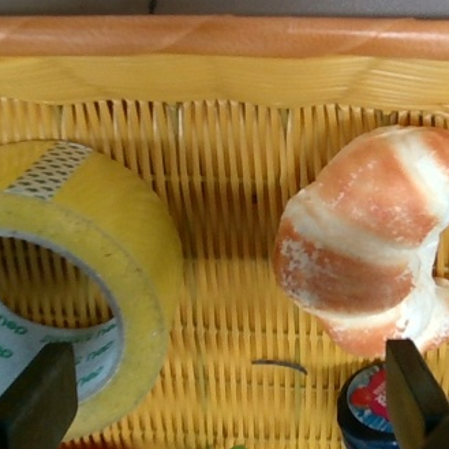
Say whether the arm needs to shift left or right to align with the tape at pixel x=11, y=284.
left
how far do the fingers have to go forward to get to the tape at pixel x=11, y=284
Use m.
0.080 metres
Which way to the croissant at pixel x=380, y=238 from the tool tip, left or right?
right
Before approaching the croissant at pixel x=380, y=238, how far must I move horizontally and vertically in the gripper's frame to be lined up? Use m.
right: 0.050 metres, up: 0.030 metres
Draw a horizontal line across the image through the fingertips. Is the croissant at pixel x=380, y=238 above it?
yes
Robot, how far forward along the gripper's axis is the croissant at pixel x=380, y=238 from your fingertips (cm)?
1.8 centimetres
